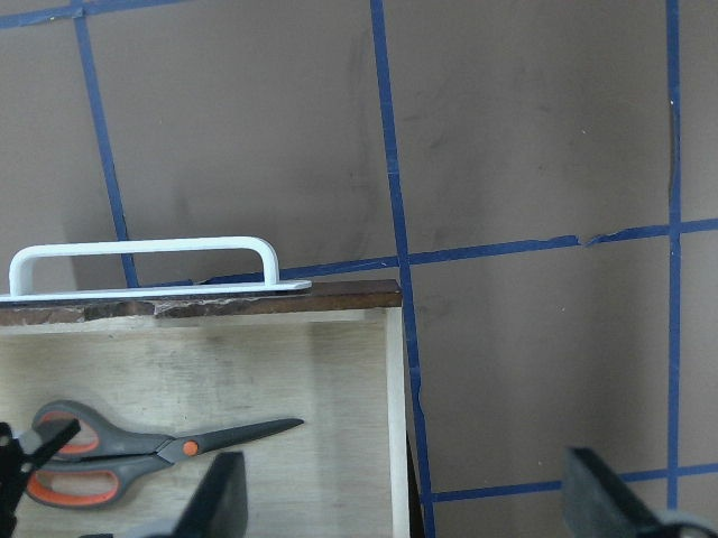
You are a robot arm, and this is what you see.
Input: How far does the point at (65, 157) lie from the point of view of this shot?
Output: about 0.447 meters
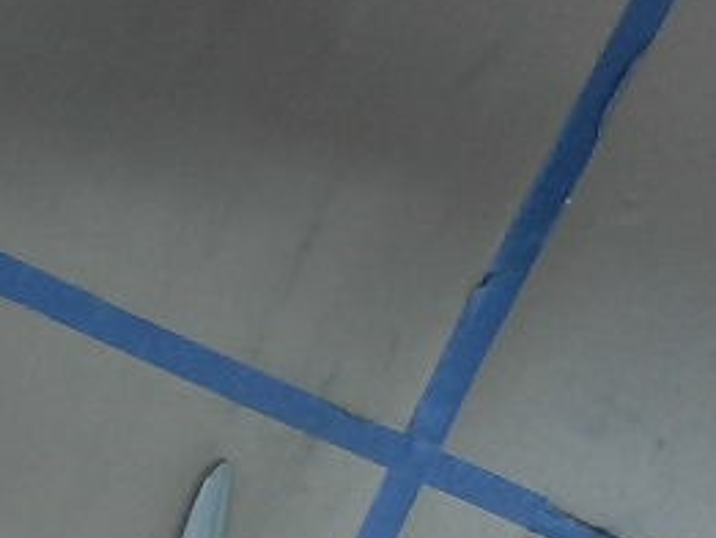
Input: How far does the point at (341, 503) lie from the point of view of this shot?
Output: about 0.332 meters
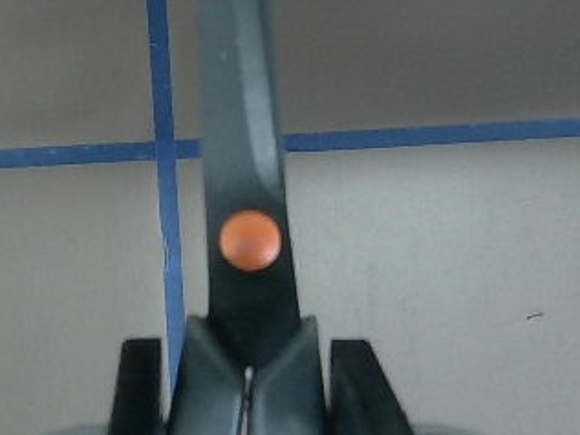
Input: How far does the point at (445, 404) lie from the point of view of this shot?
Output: about 0.485 meters
